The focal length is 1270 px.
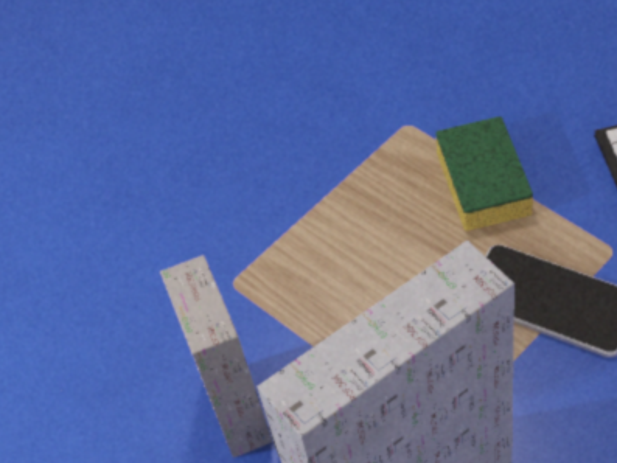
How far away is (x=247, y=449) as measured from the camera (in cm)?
115.6

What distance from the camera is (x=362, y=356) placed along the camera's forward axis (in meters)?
0.873

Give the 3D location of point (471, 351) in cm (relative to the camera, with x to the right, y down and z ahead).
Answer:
(12.0, 8.8, 92.1)

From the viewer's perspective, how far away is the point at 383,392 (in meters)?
0.874

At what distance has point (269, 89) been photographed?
4.702 feet

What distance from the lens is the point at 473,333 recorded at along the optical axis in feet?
2.965

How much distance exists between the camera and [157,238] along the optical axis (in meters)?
1.324

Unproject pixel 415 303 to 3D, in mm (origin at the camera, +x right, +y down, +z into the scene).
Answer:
(76, 51, 894)

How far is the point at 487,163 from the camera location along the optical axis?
128.3 cm

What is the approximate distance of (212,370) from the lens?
1.041 m

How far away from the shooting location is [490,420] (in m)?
1.024
